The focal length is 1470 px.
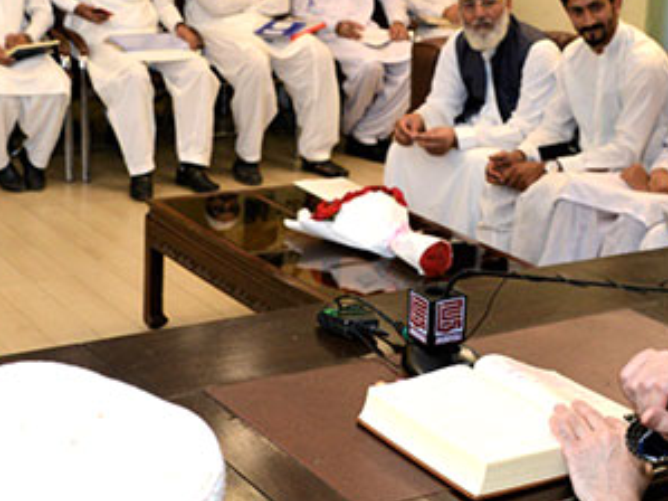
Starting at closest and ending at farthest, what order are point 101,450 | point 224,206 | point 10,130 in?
point 101,450 < point 224,206 < point 10,130

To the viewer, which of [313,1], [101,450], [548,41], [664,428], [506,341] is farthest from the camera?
[313,1]

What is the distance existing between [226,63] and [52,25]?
33.6 inches

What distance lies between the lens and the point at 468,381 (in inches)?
83.8

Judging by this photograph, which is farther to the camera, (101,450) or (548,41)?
(548,41)

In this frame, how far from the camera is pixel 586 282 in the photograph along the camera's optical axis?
2.78 metres

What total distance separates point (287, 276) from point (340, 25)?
372cm

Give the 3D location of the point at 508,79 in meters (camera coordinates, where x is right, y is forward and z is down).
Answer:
(0.63, 5.30, -0.62)

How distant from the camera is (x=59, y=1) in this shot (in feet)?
22.3

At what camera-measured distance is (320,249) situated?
148 inches

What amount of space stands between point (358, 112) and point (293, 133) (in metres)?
0.55

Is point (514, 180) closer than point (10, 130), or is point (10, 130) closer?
point (514, 180)

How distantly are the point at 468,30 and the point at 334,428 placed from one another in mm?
3396

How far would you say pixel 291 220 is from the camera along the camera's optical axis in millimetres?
4050

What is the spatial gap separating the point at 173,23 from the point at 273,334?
4.65 m

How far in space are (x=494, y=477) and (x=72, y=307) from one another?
3.00 meters

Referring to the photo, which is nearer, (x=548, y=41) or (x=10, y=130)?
(x=548, y=41)

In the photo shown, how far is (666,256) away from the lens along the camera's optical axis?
10.2 ft

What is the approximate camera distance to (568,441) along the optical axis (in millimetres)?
1933

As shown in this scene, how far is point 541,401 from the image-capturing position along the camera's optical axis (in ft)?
6.82

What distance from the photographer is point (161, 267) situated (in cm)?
439

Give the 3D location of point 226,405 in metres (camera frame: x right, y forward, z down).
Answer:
(-0.16, 2.14, 0.23)

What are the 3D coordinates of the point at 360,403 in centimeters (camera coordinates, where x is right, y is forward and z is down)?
(4, 219, 23)
